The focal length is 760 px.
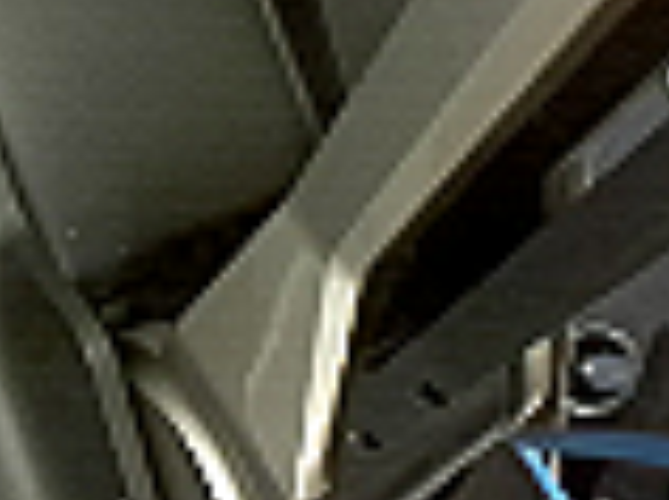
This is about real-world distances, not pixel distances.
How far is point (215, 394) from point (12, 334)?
85mm

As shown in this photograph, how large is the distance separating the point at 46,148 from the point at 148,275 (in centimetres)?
7.7

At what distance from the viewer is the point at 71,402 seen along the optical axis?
0.279 m

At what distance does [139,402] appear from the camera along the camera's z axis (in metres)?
0.280

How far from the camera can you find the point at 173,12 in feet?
1.238

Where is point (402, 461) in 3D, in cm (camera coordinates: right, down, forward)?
(2.7, 8.8, 32.5)

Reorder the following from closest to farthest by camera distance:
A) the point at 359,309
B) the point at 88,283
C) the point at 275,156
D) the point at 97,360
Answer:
the point at 359,309 → the point at 97,360 → the point at 88,283 → the point at 275,156

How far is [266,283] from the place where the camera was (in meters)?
0.233

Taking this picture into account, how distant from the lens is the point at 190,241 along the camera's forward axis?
383 millimetres

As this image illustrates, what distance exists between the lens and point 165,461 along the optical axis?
28.2cm

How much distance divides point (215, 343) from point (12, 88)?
0.523ft

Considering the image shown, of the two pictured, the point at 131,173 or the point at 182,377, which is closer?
the point at 182,377

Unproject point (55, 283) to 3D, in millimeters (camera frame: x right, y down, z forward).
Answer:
(-103, 13, 269)

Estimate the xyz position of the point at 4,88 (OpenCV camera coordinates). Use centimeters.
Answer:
(-14.6, -7.2, 31.9)

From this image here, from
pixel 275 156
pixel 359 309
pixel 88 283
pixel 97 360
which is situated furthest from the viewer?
pixel 275 156

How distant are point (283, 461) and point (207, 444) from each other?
0.030 meters

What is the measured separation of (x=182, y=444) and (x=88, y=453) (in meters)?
0.044

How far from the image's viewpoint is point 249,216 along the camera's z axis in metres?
0.404

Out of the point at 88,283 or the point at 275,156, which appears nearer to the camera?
the point at 88,283

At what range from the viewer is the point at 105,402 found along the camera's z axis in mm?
274

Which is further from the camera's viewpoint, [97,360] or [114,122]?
[114,122]

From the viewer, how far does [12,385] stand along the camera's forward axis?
0.928ft

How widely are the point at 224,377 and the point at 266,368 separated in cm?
2.3
